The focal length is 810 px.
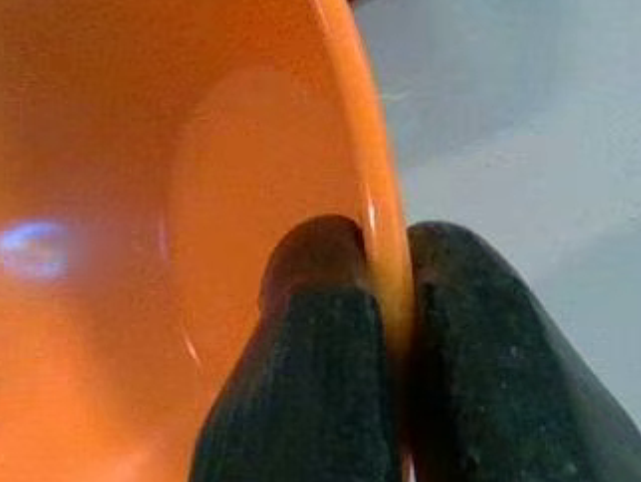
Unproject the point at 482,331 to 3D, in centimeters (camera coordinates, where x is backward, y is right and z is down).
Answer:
(-7.0, 1.4, 0.8)

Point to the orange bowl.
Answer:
[126, 178]

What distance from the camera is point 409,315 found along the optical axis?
0.260ft

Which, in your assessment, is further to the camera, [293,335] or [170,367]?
[170,367]

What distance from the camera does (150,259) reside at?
0.211m

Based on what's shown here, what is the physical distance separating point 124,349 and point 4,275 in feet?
0.143

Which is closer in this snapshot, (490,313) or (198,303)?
(490,313)

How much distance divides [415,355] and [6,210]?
0.587ft

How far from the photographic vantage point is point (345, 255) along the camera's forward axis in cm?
8.0

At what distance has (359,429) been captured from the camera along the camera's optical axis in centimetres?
6.2

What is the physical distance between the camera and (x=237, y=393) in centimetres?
6.7

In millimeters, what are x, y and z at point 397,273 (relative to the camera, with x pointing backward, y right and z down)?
(-80, 7, 3)

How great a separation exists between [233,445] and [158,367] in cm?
15.1

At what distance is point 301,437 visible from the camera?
0.200 ft

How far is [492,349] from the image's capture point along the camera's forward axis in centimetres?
6.8

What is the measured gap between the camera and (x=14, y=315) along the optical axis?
224mm

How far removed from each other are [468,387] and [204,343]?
0.457 ft
